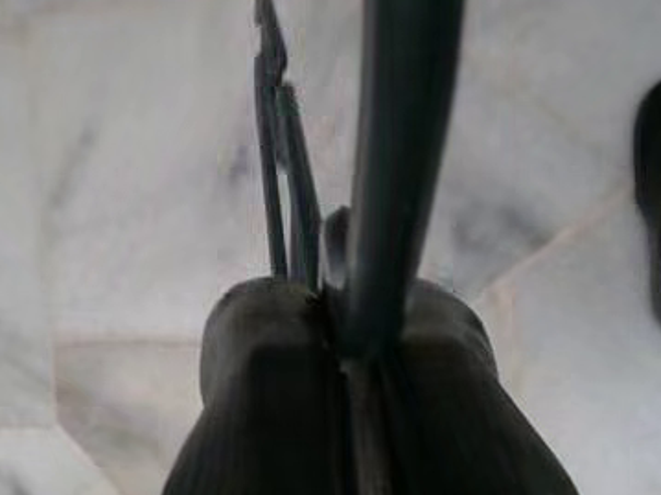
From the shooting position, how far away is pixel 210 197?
691mm

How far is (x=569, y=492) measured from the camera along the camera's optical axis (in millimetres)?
65

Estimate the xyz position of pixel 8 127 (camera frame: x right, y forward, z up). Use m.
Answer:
(-0.327, 0.746, 0.122)

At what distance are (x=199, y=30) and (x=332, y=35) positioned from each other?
12.5 cm

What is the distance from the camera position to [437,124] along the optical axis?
6.3 cm

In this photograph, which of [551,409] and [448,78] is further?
[551,409]

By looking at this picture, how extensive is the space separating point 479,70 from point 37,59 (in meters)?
0.428

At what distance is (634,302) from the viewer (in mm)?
608

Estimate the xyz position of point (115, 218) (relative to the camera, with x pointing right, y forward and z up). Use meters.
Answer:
(-0.208, 0.717, 0.028)

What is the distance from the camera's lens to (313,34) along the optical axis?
65.5cm

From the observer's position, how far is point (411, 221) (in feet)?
0.217

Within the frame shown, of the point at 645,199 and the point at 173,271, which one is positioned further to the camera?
the point at 173,271

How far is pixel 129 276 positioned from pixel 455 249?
309 mm

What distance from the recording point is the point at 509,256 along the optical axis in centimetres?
62.7

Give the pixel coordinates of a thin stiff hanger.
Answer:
(280, 144)

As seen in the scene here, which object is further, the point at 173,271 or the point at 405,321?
the point at 173,271

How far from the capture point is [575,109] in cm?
60.8

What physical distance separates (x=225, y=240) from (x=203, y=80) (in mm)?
148
